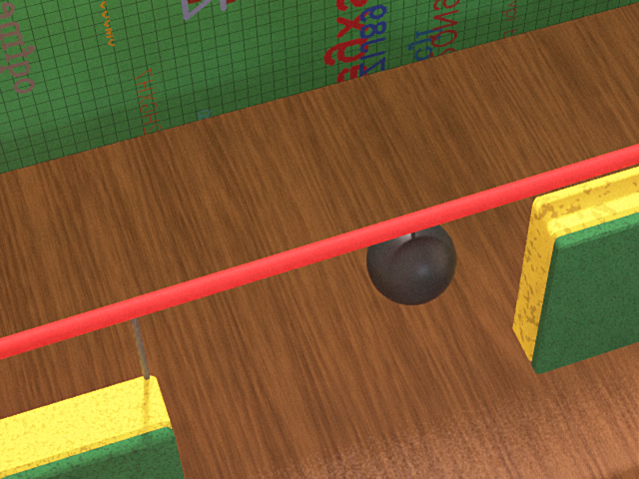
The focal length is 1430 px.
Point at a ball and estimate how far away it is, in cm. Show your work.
Location: (413, 265)
Edges: (373, 282), (456, 256)
Span in the image = √((456 − 373)² + (282 − 256)²) = 87 px
Real span ≈ 3.3 cm
Distance from the camera = focal length × real span / span in the image = 1430 × 3.3 / 87 = 54.2 cm
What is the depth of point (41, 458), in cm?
53.7
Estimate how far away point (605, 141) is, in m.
0.803
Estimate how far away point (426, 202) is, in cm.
78.0
